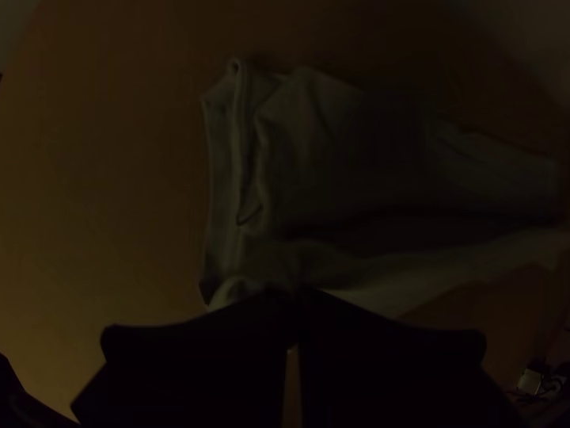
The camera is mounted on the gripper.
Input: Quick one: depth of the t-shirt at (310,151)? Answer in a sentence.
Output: Relative to the camera, the t-shirt at (310,151) sits at a depth of 190 mm.
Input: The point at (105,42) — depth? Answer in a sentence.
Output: Seen from the camera, the point at (105,42) lies at a depth of 195 mm.
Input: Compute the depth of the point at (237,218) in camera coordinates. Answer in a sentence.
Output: Judging by eye, the point at (237,218) is 195 mm from the camera.
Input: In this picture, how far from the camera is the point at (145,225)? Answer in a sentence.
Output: The photo places the point at (145,225) at a depth of 205 mm.
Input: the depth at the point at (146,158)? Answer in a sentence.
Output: The camera sees the point at (146,158) at a depth of 206 mm.
